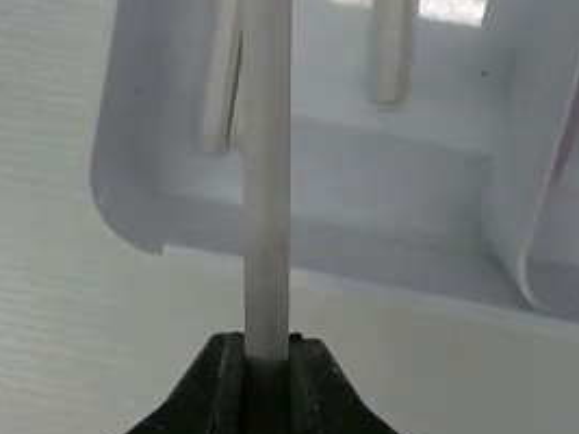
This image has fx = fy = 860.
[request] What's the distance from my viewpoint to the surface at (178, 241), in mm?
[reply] Estimated at 185mm.
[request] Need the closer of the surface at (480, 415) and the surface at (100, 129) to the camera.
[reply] the surface at (100, 129)
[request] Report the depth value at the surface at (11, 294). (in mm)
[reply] Maybe 227mm.
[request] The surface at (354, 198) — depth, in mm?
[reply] It's roughly 220mm from the lens.
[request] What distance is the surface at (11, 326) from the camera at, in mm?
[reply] 230mm.
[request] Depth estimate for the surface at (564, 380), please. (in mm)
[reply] Around 241mm.
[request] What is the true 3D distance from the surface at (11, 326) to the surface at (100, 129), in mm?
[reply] approx 81mm
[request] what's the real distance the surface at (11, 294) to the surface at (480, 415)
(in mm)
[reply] Around 135mm, point to point.
